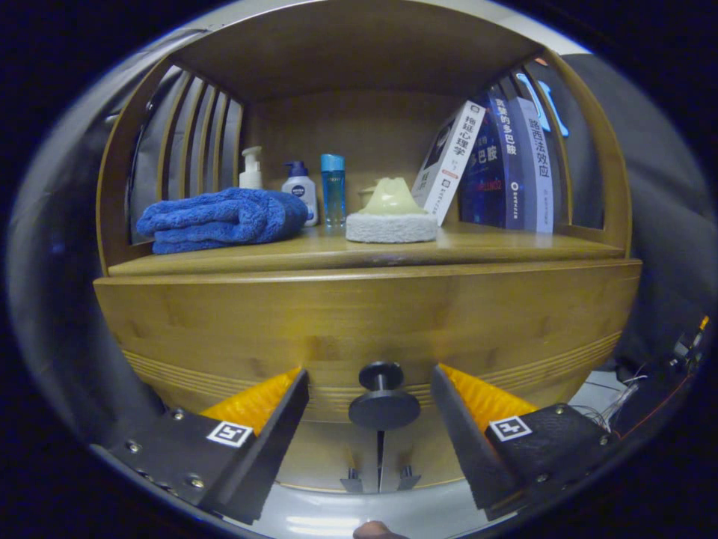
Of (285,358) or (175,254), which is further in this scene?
(175,254)

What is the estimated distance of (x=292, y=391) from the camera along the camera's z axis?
0.363 feet

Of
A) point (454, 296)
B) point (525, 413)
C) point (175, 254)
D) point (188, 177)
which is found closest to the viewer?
point (525, 413)

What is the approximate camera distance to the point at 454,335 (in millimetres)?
138

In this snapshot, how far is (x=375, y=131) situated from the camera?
44.4 centimetres

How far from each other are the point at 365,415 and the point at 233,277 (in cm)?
12.2

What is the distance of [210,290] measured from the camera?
5.29 inches

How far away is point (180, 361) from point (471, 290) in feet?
0.74

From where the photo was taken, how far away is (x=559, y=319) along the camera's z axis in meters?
0.14

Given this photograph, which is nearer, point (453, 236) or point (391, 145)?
point (453, 236)

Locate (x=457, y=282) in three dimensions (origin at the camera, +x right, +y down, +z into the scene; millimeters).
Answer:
(56, 8, 131)

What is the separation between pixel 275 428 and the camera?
7.7 centimetres

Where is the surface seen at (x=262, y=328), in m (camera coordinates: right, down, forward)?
(-0.059, 0.041, 0.139)

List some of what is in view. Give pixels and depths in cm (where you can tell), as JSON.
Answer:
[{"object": "blue bottle", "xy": [333, 187], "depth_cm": 39.3}, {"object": "countertop", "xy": [484, 244], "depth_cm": 15.9}, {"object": "dark round knob", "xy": [383, 396]}, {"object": "folded blue towel", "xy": [222, 218], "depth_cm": 19.4}, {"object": "white pump bottle", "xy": [250, 168], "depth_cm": 39.2}, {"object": "dark cap", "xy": [295, 168], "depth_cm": 39.9}]

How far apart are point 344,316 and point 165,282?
5.21 inches

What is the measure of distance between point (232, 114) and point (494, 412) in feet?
2.09

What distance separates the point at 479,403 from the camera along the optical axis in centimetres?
8.9

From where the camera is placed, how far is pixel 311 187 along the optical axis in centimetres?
41.2
